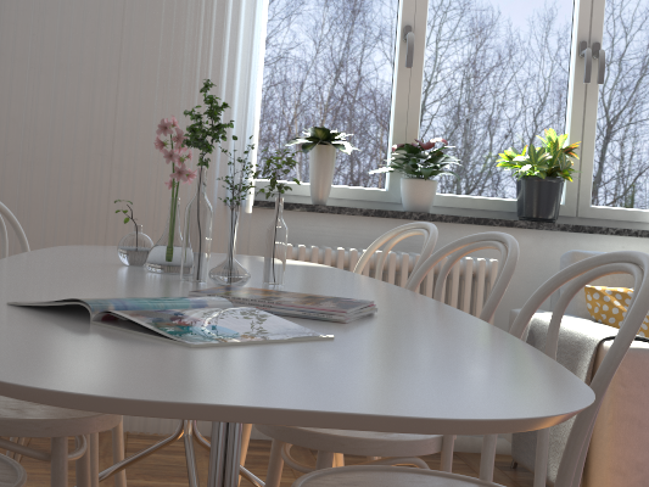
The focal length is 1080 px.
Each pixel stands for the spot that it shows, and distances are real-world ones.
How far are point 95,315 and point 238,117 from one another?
9.10 ft

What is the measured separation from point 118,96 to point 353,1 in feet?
3.66

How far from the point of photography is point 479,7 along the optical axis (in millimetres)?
4613

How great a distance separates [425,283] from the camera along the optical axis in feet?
13.7

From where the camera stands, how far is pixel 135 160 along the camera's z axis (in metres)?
4.10

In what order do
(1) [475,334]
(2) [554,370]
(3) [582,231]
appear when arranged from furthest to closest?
(3) [582,231], (1) [475,334], (2) [554,370]

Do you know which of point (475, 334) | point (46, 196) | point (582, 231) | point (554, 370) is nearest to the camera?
point (554, 370)

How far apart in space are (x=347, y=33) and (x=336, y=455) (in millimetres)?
2045

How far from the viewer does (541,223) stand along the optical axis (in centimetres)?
440

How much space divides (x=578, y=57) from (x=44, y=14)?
2238mm

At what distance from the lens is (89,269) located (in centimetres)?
228

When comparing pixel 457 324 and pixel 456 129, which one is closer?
pixel 457 324

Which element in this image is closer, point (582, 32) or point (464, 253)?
point (464, 253)

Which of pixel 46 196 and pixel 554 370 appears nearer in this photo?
pixel 554 370

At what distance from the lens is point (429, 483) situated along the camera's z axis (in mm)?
1817

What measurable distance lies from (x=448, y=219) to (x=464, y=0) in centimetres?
98

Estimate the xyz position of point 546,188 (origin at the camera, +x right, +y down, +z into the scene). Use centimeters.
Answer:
(88, -23, 442)

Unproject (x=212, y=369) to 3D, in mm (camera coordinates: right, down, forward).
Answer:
(-120, 135, 1160)

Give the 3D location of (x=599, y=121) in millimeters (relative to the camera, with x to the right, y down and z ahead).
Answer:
(1172, -527, 4719)

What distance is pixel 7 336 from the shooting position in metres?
1.25

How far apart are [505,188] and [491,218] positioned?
34cm

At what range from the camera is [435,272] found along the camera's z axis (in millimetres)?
4201

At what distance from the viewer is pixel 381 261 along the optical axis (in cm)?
308
